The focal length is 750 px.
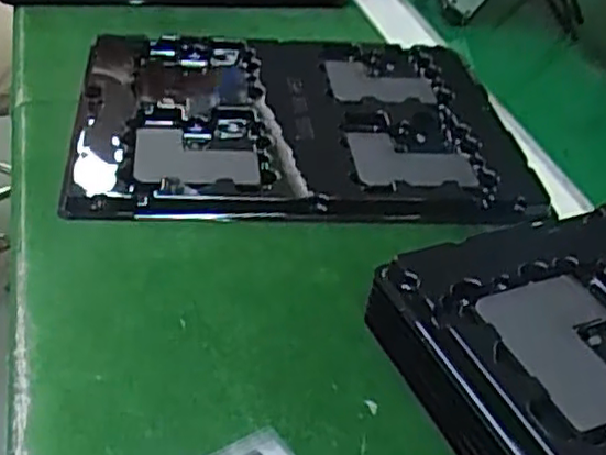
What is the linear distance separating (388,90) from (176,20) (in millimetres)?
218

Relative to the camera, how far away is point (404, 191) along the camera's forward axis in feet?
1.534

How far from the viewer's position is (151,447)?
31.2 cm

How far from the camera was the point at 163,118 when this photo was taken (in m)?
0.503

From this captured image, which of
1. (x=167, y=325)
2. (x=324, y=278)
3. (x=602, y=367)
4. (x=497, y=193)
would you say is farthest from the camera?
(x=497, y=193)

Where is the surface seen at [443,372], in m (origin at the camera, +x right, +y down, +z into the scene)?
(0.060, 0.061, 0.320)

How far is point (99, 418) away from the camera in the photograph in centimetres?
31.9

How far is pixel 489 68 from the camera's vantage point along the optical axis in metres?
0.701

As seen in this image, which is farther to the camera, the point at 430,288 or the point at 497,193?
the point at 497,193

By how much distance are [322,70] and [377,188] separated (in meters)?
0.147

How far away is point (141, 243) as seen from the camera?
1.364 feet

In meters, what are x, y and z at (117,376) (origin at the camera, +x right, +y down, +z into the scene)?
(-0.085, 0.068, 0.339)

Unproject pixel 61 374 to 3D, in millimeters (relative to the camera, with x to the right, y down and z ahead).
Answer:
(-111, 67, 338)

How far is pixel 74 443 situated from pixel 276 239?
16.6 centimetres

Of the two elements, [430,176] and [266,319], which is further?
[430,176]

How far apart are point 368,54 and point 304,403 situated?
35.2 cm

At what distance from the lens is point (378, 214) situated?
45.5 cm

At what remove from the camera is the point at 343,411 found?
34.0cm

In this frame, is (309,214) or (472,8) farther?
(472,8)

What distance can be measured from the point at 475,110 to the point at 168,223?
0.787ft

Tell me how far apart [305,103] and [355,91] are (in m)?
0.051

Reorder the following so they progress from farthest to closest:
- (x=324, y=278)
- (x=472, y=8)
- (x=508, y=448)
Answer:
1. (x=472, y=8)
2. (x=324, y=278)
3. (x=508, y=448)

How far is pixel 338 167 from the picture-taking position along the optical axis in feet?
1.526
